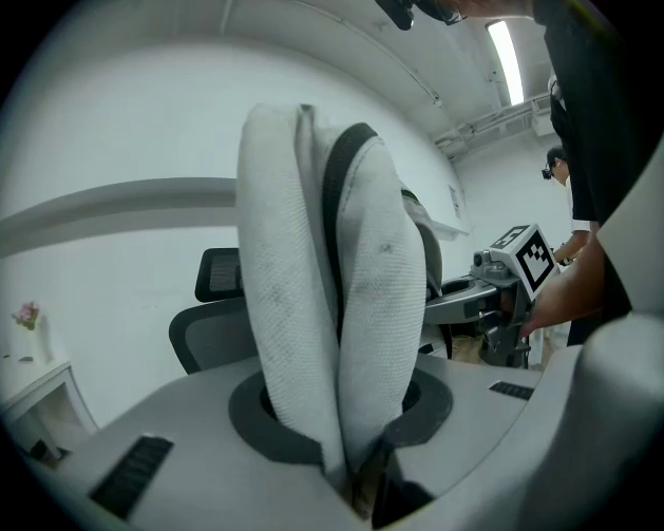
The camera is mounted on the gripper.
Depth reading at the spot at pixel (274, 279)? Tell me briefly.

About 5.7 centimetres from the camera.

Quick one: the spot at pixel (389, 124) or the spot at pixel (467, 217), which is farther out from the camera? Tell me briefly.

The spot at pixel (467, 217), by depth.

Check whether the distance from the camera to the spot at pixel (399, 162) is below 200 centimetres. Answer yes or no.

Yes.

What's the camera depth reading for the spot at pixel (458, 300)? Tell me briefly.

Close to 14.1 centimetres.

Find the depth of the spot at pixel (467, 255). Tell me briefly.

Around 236.4 centimetres.

Can you measure the spot at pixel (467, 255) to the spot at pixel (389, 124)? Tell me briefly.

Roughly 252.0 centimetres.

